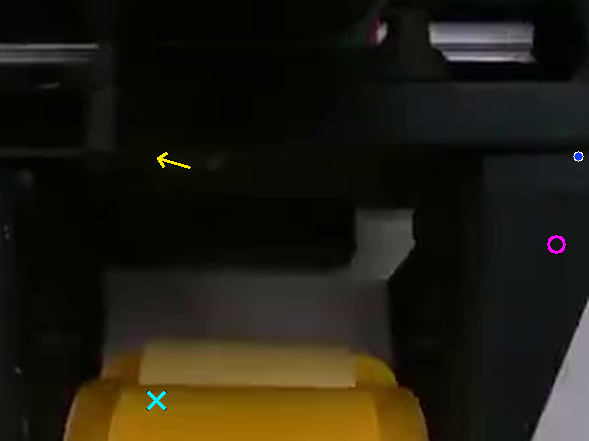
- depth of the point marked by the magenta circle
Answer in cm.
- about 10.0 cm
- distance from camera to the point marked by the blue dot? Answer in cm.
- about 10.2 cm
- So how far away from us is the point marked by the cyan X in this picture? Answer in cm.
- about 9.5 cm
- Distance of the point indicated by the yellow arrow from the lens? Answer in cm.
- about 10.1 cm
